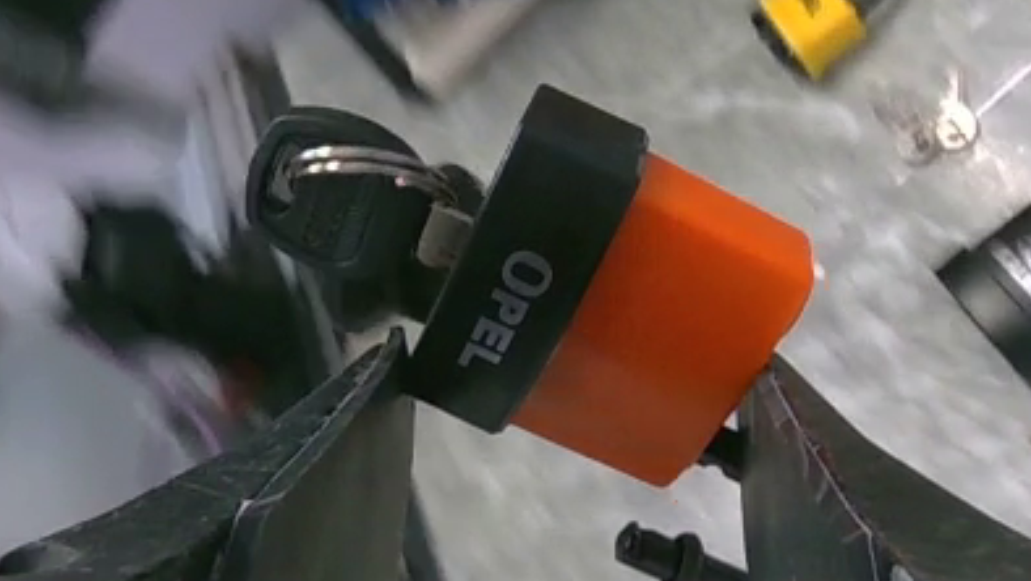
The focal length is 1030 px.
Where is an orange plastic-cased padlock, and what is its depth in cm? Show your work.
Position in the image: (621, 299)
Opposite edges: (554, 440), (683, 171)
Apparent size = sqrt((683 - 554)^2 + (440 - 171)^2) = 298 px
Physical size: about 4.2 cm
Depth = focal length * physical size / apparent size = 1030 * 4.2 / 298 = 14.5 cm
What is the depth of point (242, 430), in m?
0.69
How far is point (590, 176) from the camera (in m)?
0.12
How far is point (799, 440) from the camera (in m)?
0.10
